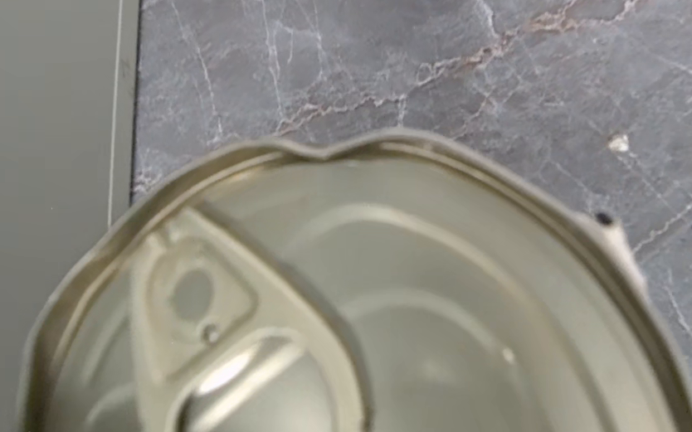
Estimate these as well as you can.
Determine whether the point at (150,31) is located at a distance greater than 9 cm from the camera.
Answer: Yep
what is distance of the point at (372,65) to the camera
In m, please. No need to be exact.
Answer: 0.17 m
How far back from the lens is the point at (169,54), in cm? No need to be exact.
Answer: 19 cm
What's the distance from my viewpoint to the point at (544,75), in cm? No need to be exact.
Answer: 16 cm
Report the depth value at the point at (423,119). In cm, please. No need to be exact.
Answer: 17 cm
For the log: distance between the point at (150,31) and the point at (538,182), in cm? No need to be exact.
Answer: 14 cm
